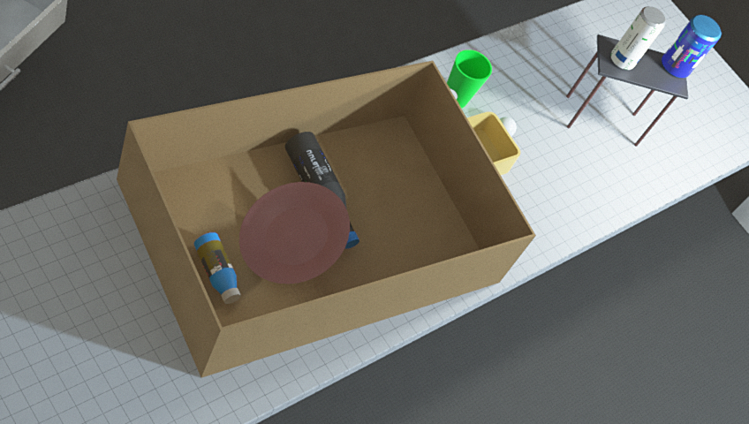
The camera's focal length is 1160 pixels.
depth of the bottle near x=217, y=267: 1.94 metres.
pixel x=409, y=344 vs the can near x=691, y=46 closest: The can near x=691, y=46.
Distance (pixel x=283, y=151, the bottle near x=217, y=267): 0.32 metres.
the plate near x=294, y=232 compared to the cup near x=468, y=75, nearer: The plate.
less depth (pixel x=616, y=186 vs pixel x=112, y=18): Pixel x=616, y=186.
